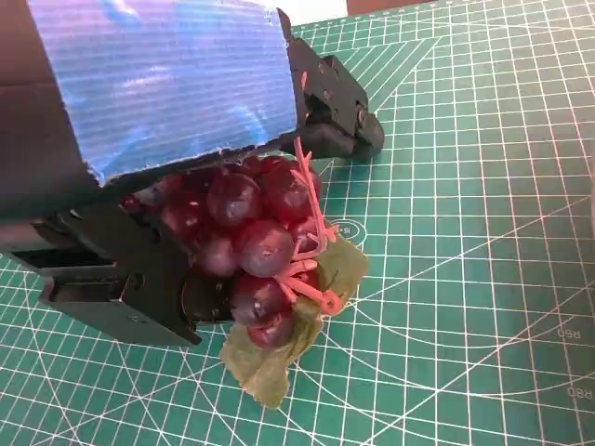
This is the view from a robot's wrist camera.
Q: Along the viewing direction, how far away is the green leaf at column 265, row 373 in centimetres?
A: 12.0
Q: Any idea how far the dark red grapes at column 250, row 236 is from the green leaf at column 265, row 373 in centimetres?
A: 5.1
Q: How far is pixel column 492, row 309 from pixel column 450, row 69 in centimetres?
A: 13.8
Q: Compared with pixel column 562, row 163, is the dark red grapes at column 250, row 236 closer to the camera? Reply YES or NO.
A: YES.
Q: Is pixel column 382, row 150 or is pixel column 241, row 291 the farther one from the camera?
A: pixel column 382, row 150
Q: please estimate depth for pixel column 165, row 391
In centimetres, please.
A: 14.1
